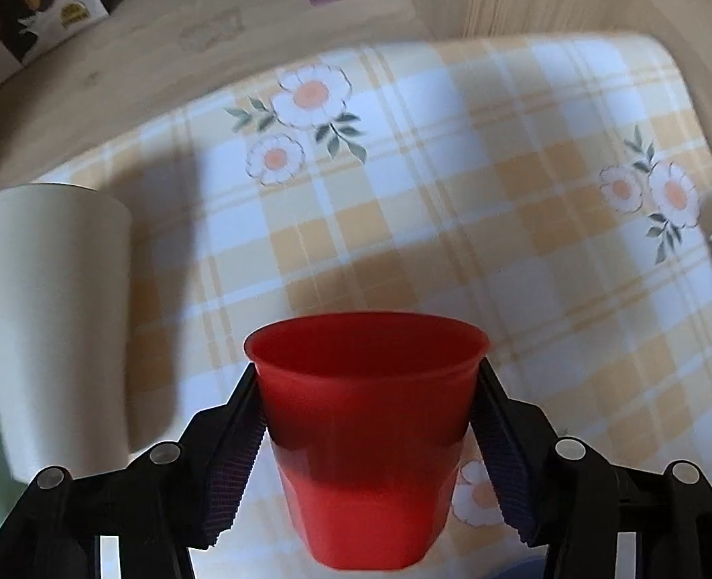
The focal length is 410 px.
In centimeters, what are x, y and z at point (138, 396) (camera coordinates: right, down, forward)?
(-9.3, 4.7, 15.6)

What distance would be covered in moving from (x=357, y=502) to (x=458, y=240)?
0.11 m

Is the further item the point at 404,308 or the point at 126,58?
the point at 126,58

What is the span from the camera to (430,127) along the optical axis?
0.587 ft

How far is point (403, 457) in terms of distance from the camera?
0.08 meters

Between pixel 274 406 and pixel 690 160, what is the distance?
0.24 m

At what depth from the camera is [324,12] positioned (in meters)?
0.24

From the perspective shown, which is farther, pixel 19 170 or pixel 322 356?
pixel 19 170

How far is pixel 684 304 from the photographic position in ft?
0.50

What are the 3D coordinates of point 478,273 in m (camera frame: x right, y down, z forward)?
(0.049, -0.006, 0.163)

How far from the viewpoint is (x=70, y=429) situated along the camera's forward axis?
110mm

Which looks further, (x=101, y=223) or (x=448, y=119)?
(x=448, y=119)

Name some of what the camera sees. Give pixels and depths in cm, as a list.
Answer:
- red cup (369, 430): 7.9 cm

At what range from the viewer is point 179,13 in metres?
0.26

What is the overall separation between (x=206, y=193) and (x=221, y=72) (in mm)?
110

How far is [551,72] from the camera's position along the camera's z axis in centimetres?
17.7

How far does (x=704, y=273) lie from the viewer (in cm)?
15.5
